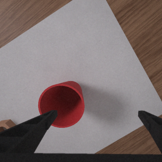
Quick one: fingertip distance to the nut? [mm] 271 mm
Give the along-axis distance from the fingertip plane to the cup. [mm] 144 mm
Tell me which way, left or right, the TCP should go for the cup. left
